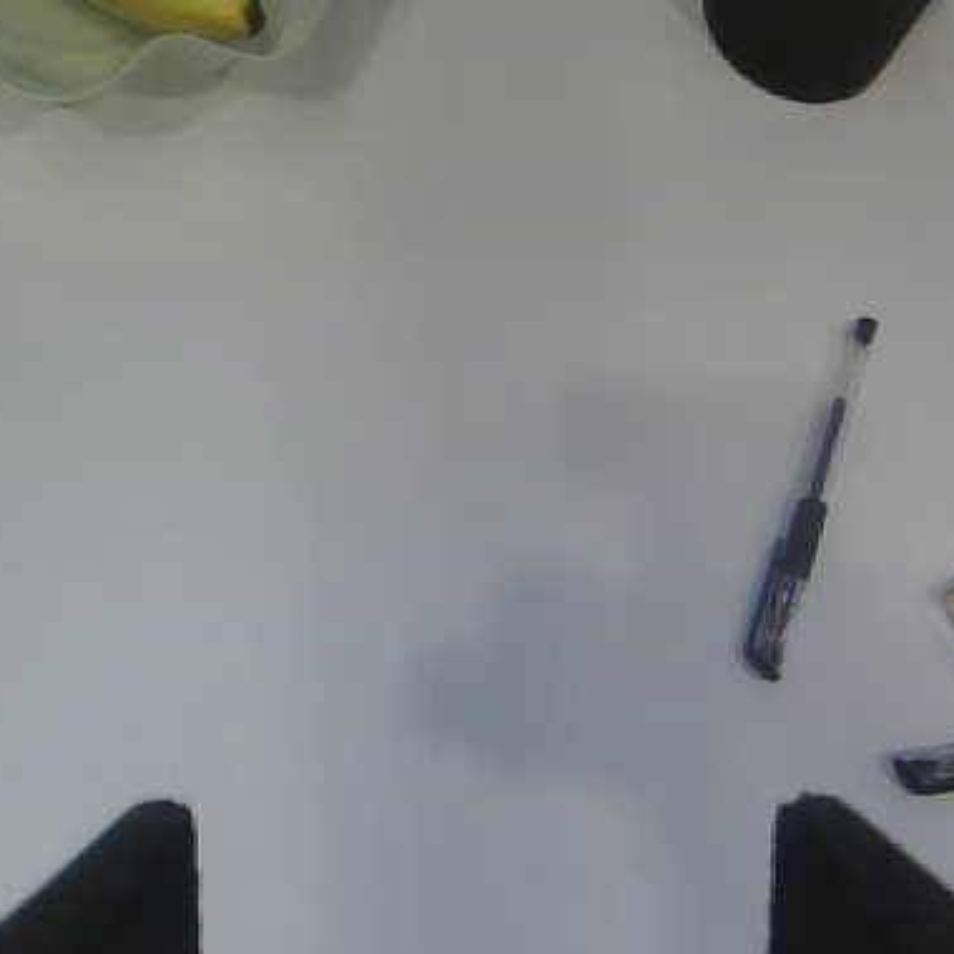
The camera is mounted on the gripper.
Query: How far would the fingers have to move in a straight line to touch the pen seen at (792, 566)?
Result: 315 mm.
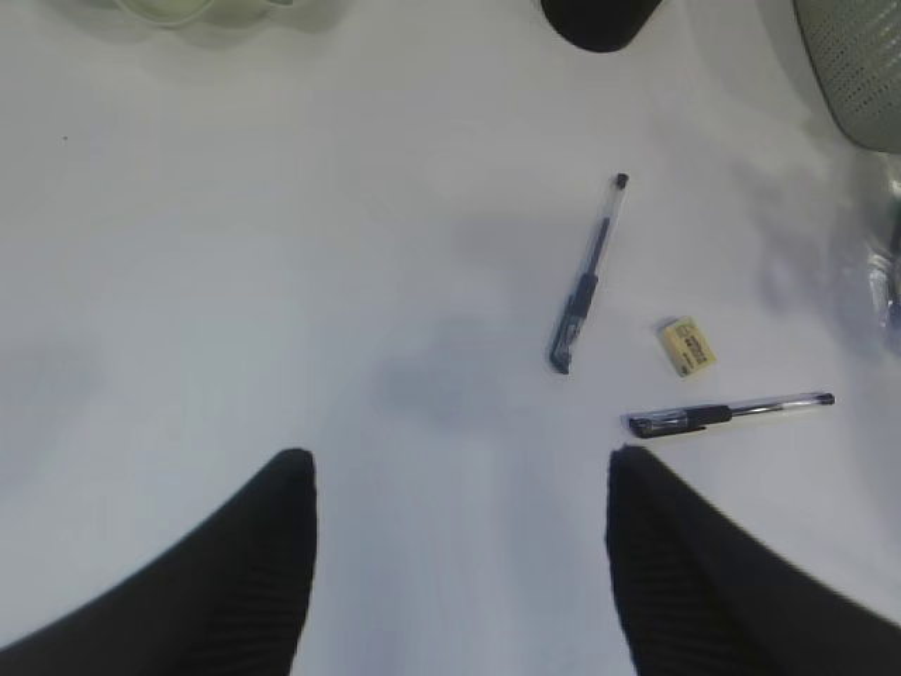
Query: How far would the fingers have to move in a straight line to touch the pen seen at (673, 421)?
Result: 322 mm.
